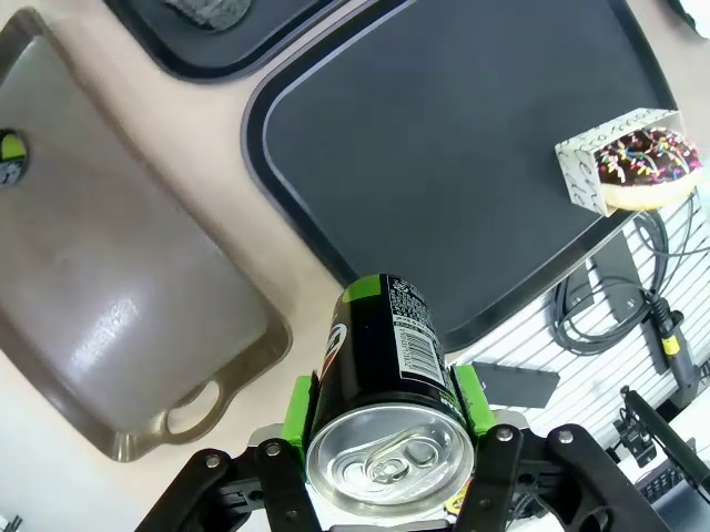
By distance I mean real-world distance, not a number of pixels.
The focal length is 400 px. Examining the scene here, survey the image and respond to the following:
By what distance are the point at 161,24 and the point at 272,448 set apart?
0.30 metres

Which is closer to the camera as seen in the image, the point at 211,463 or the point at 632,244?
the point at 211,463

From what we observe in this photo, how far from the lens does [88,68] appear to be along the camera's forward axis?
0.24 meters

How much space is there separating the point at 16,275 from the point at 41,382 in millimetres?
121

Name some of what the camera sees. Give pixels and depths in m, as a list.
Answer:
- dark can (383,382): 0.114 m

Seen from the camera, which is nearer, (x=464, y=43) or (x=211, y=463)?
(x=211, y=463)

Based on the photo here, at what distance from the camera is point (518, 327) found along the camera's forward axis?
0.52 meters

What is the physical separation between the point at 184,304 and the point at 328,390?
9.36 inches

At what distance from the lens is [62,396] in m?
0.34

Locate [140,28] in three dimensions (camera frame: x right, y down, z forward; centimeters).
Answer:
(-16.5, -18.7, 23.7)

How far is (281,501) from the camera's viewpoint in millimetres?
84

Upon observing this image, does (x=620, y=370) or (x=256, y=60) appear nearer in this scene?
(x=256, y=60)

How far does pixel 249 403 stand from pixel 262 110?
0.868 ft

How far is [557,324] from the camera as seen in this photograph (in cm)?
50.1

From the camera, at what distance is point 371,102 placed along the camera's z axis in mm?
272

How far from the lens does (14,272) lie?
11.77 inches

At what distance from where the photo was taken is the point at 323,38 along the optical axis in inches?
9.98

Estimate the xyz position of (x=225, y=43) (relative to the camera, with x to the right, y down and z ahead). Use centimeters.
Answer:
(-9.4, -16.5, 25.0)
